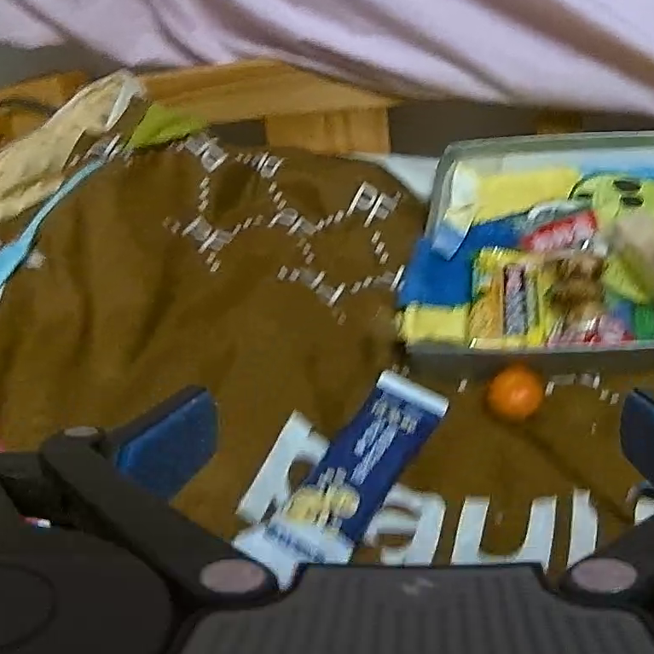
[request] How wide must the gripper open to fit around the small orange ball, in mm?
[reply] 36 millimeters
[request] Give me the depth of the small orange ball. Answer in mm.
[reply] 370 millimeters
